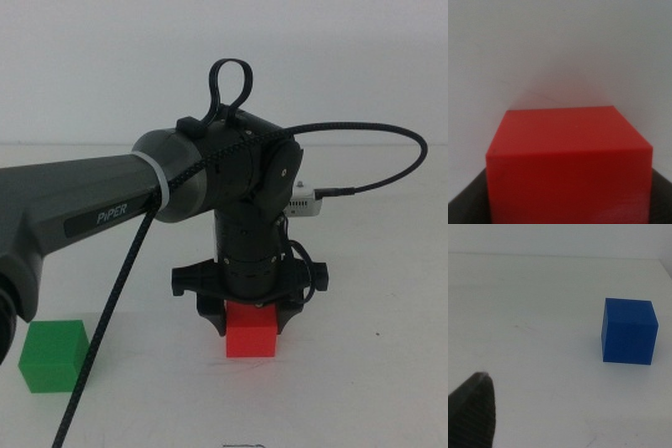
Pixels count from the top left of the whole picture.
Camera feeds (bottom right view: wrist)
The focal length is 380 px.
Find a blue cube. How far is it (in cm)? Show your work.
Location: (628, 330)
Endpoints: (627, 363), (632, 299)
Size in the image = √((632 - 627)² + (363 - 299)²) = 64 px
Real size ≈ 6.8 cm
Distance from the camera = focal length · real size / size in the image = 380 · 6.8 / 64 = 40.4 cm
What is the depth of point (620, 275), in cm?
59.5
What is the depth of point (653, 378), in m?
0.38
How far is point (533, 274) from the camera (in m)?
0.58
